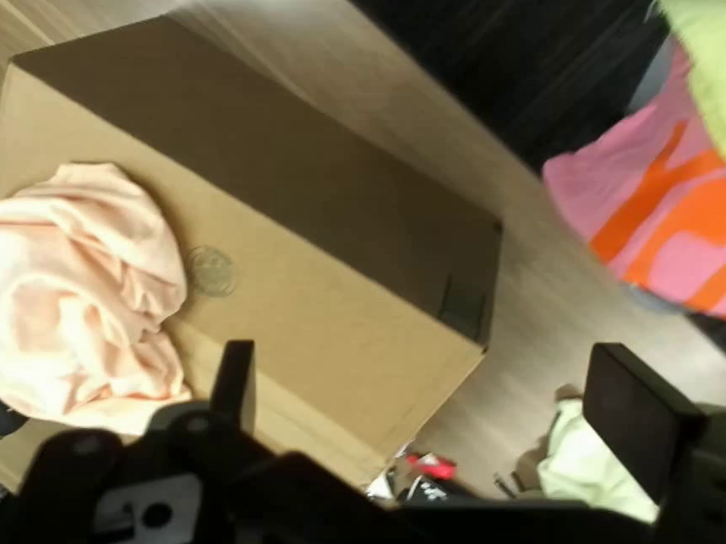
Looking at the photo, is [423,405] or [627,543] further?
[423,405]

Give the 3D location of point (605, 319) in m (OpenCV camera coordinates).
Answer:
(0.294, 0.059, 0.789)

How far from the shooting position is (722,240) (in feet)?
1.112

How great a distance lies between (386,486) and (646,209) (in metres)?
0.771

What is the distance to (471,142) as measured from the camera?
2.369 feet

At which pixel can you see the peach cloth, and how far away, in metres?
(57,301), 0.517 metres

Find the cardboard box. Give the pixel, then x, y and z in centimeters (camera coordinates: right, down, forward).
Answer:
(321, 335), at (-3.8, 5.7, 55.2)

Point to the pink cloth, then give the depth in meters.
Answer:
(713, 230), 0.339 meters

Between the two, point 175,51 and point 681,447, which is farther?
point 175,51

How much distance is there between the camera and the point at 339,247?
0.521 metres

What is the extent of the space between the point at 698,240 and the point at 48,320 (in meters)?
0.490

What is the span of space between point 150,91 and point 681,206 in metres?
0.437

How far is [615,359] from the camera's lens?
0.499 feet

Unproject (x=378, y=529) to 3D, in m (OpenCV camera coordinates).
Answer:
(0.002, 0.034, 0.082)

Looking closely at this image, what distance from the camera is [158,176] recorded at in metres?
0.501

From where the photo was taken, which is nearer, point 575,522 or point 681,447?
point 575,522

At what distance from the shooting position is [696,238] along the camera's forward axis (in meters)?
0.343

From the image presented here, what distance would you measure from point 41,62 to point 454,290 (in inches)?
15.97

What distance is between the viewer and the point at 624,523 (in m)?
0.097

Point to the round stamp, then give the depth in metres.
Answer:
(213,270), 0.537 metres

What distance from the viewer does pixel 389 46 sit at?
69.0cm
